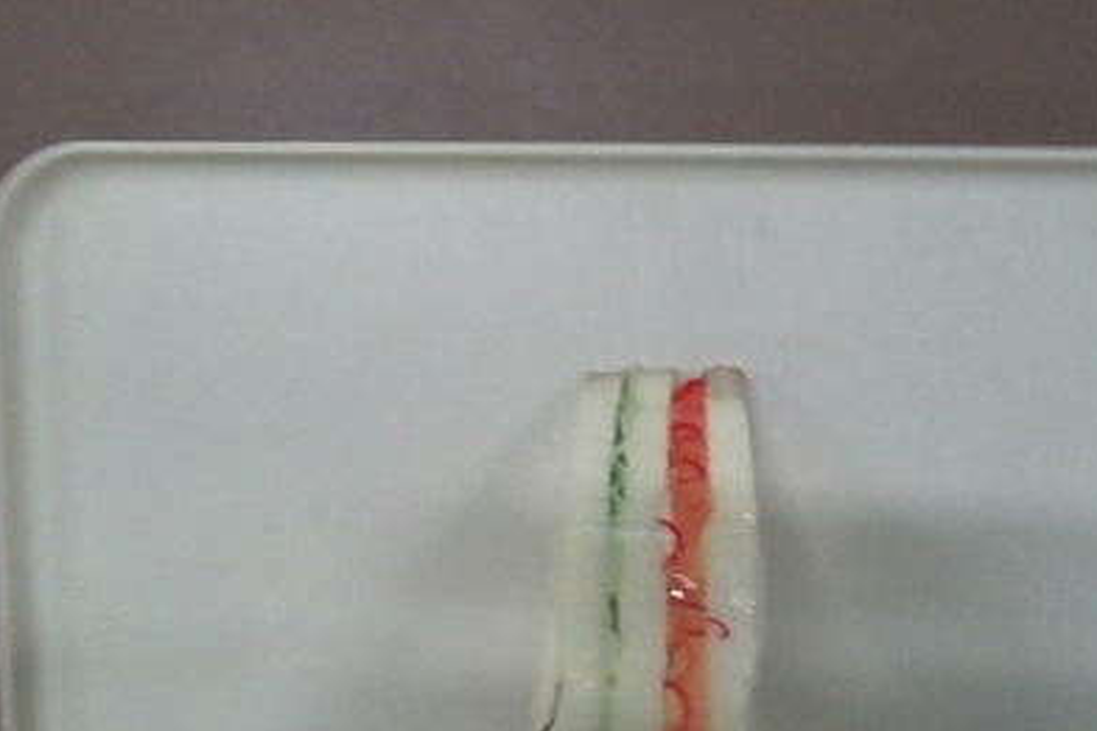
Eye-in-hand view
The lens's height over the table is 32.5 cm.
